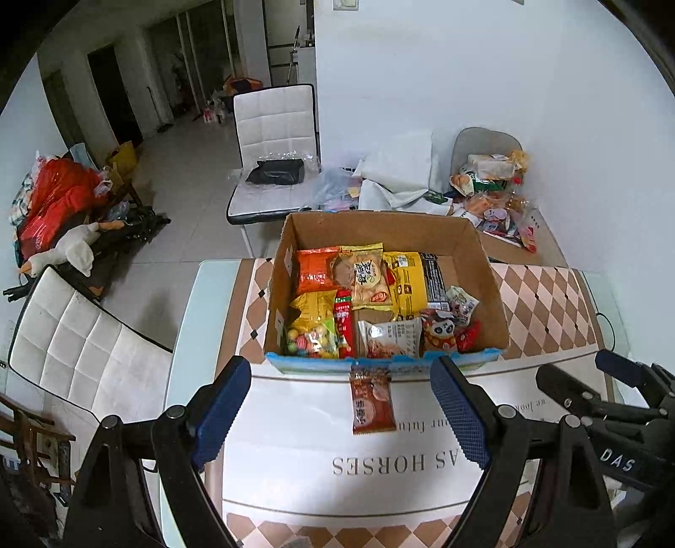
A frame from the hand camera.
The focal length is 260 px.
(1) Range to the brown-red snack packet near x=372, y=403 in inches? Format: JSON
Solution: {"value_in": 13.8}
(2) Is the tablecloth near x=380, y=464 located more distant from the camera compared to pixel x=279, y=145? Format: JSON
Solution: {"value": false}
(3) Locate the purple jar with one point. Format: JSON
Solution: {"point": null}
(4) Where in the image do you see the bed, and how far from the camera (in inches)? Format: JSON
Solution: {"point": null, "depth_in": null}
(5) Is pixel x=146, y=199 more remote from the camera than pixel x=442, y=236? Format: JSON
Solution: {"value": true}
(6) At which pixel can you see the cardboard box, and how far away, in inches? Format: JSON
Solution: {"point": [492, 287], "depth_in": 13.9}
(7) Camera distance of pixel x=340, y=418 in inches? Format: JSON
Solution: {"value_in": 13.8}
